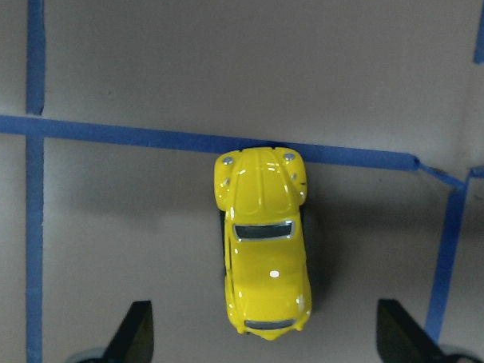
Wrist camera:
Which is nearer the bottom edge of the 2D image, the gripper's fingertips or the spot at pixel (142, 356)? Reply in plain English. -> The spot at pixel (142, 356) is closer to the bottom edge than the gripper's fingertips.
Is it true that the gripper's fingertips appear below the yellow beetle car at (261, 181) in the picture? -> Yes.
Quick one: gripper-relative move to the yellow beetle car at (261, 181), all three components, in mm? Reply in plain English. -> 0 mm left, 50 mm up and 31 mm forward in the hand's frame.
